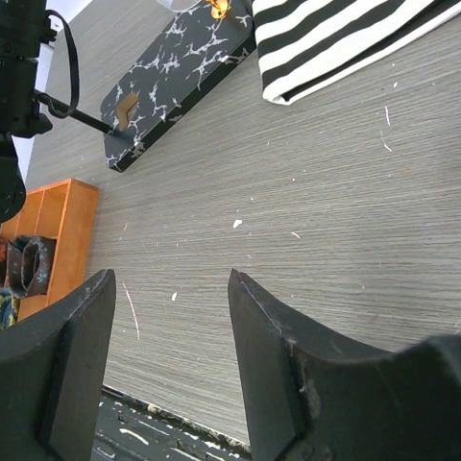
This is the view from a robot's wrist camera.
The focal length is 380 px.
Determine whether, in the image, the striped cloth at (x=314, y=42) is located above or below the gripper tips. above
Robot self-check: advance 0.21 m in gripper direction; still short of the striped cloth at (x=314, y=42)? yes
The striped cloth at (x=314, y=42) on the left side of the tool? no
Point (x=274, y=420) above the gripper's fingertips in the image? no
